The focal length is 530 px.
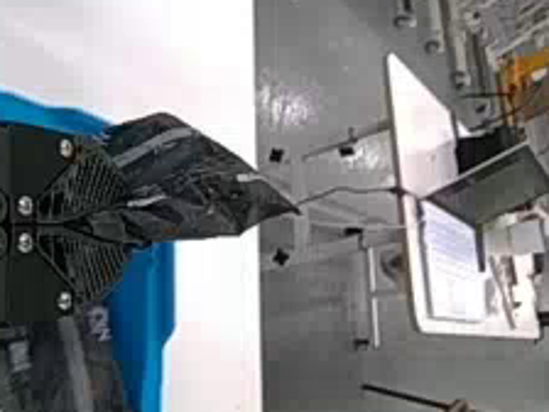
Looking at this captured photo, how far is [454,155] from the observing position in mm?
1408

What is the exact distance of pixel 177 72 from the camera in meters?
0.484

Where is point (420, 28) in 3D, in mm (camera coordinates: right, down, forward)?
(1052, -1279, 3816)

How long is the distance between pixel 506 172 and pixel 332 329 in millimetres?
1149

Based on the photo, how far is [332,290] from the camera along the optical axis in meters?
2.111

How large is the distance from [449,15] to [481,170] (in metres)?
3.697

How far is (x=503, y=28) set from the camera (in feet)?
16.397

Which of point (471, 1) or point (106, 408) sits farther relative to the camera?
point (471, 1)

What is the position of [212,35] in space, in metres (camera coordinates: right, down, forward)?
(-0.061, -0.169, 0.536)

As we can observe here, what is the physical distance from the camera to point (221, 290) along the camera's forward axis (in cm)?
47.7

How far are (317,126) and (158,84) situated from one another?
1.897 metres

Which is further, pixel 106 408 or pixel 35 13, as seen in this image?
pixel 35 13

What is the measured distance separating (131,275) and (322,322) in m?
1.752

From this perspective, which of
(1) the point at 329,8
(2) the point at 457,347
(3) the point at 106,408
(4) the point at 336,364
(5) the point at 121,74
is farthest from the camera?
(2) the point at 457,347

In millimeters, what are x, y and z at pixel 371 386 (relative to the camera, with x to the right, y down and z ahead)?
(399, 743, 2153)

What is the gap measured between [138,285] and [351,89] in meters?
2.479

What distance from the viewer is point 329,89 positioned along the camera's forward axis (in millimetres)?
2470

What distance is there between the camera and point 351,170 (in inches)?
99.79

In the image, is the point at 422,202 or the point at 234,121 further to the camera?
the point at 422,202

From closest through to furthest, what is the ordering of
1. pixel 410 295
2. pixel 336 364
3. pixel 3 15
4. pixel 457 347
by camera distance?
pixel 3 15
pixel 410 295
pixel 336 364
pixel 457 347

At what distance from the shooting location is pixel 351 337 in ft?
7.084

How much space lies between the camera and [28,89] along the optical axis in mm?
359

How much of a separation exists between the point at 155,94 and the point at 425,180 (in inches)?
32.78
